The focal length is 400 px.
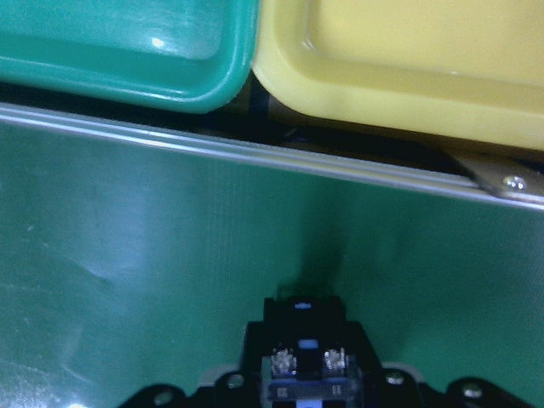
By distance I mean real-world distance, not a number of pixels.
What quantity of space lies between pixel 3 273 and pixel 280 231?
126 mm

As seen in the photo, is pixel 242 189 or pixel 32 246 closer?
pixel 242 189

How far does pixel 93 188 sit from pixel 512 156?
0.575 ft

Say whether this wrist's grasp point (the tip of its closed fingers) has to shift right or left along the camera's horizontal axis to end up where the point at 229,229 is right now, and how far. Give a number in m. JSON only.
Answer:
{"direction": "left", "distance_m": 0.028}

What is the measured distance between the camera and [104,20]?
0.621 feet

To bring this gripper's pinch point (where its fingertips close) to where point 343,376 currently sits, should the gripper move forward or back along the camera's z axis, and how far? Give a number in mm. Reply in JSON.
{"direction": "back", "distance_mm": 38}

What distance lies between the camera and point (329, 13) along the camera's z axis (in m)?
0.18

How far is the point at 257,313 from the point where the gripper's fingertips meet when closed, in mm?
23

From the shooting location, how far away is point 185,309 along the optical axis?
0.17m

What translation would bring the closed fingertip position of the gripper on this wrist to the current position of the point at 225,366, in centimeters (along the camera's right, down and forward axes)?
(-3.2, 1.2, 0.9)

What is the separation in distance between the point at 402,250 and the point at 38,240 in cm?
14.6

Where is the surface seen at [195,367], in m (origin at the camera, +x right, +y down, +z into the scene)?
(-0.035, 0.073, 0.176)

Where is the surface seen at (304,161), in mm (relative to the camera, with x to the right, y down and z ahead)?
(11, -15, 142)

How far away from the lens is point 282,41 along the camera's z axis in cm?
16.2

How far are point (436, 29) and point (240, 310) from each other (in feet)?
0.48

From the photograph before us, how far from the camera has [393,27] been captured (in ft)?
0.57

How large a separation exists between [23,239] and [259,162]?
0.11 metres

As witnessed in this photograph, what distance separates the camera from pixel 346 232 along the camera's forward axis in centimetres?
14.2

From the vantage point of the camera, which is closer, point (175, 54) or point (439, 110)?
point (439, 110)

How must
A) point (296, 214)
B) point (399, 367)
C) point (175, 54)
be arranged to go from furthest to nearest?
point (175, 54), point (296, 214), point (399, 367)

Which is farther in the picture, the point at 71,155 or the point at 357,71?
the point at 357,71

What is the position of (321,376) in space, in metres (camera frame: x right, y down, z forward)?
(0.015, 0.053, 0.120)

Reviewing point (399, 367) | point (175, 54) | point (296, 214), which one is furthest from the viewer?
point (175, 54)

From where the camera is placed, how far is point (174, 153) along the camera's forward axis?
0.14 metres

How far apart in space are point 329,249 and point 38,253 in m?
0.12

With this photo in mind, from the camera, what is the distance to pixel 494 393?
10.2cm

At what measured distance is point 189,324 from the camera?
168 mm
